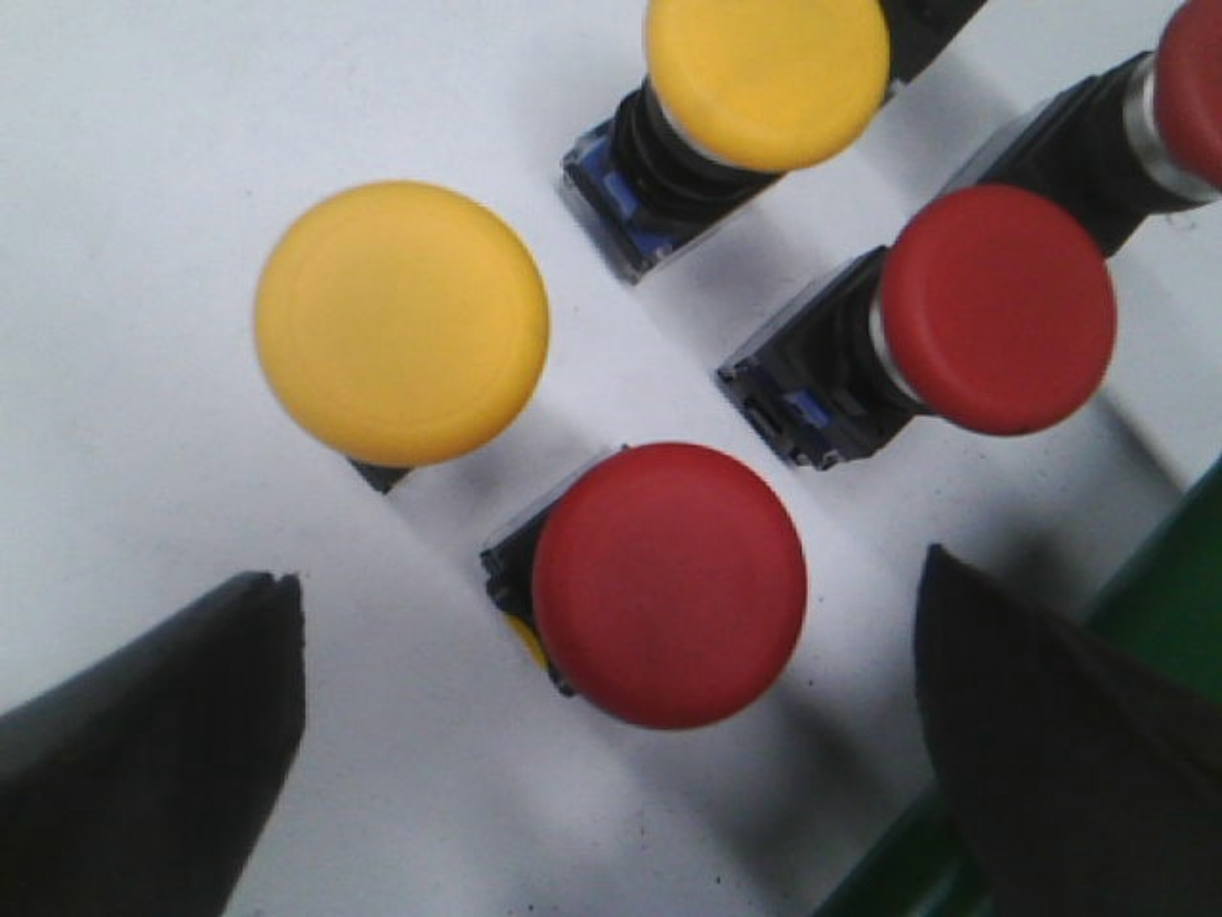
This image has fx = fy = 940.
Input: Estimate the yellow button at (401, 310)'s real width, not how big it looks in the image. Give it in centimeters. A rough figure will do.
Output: Around 4 cm across.
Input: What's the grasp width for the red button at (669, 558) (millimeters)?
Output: Somewhere near 38 mm.
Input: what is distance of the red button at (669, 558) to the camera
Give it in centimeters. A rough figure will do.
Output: Maybe 13 cm.
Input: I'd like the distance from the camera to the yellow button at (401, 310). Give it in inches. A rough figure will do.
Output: 5 in from the camera.
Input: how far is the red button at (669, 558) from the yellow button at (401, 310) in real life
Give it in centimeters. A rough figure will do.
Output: 5 cm
